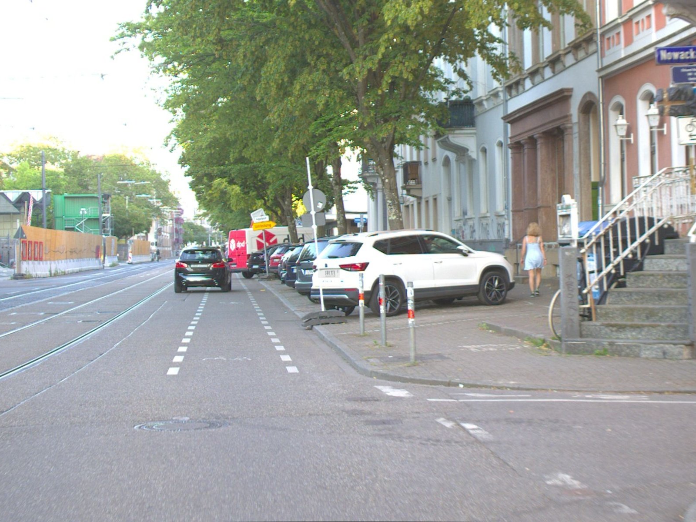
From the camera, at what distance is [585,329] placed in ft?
57.3

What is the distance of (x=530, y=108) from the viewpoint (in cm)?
4176

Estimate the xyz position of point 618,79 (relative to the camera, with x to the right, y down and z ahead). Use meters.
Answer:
(5.79, -3.86, 31.93)

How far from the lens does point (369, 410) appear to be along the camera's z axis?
13099mm

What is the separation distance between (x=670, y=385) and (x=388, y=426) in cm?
393

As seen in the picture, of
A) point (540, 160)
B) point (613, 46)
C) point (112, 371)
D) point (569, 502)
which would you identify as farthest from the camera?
point (540, 160)

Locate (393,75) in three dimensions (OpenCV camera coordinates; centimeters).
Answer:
(98, -391, 3168)

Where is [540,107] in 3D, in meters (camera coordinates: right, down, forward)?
(5.02, -3.99, 38.93)

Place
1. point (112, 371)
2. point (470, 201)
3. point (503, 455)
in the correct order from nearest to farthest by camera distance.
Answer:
point (503, 455) → point (112, 371) → point (470, 201)

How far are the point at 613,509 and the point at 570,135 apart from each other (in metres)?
30.5

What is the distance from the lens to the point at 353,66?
30269 millimetres

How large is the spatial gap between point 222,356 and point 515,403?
7.48 metres

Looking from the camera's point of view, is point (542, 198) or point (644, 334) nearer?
point (644, 334)

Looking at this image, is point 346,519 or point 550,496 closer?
point 346,519

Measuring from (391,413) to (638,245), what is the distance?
6693mm

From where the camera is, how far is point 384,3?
1178 inches

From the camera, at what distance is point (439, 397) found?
1415cm

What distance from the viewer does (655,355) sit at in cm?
1660

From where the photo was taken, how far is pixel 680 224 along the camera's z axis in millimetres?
18388

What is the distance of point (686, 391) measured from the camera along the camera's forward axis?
1437 centimetres

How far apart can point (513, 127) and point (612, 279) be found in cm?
2693

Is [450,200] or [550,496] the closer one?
[550,496]

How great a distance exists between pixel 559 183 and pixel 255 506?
30.5m
